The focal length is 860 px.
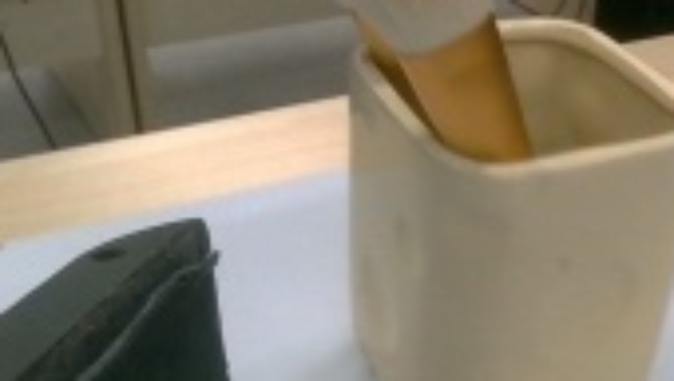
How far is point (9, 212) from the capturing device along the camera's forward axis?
407 mm

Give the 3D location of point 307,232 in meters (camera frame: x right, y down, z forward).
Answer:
(-0.010, 0.017, 0.357)

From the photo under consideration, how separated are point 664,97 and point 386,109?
0.254ft

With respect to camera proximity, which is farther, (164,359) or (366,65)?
(366,65)

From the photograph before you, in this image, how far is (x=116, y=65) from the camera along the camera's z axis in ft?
4.930

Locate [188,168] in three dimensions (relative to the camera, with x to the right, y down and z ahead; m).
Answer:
(-0.067, -0.010, 0.433)

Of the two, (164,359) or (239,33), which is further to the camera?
(239,33)

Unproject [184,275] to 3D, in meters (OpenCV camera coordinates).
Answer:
(-0.014, 0.008, 0.089)

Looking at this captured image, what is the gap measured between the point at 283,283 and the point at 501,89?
162 mm

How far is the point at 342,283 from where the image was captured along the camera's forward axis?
0.329m

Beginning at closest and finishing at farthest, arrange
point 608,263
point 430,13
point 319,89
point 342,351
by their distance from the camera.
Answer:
1. point 430,13
2. point 608,263
3. point 342,351
4. point 319,89

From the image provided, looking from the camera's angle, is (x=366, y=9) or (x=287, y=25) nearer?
(x=366, y=9)

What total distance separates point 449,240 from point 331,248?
0.147m

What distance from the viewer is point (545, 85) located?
0.271 meters

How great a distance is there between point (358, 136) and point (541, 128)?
0.071m

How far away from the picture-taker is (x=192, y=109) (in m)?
1.702

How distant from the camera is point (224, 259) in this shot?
343mm

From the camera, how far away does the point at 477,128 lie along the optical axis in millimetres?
190

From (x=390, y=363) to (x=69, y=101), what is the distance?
1451 mm

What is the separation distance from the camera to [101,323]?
0.258ft

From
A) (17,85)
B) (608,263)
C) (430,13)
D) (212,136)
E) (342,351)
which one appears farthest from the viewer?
(17,85)

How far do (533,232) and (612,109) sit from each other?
0.240 ft

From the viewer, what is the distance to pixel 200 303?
9.1cm
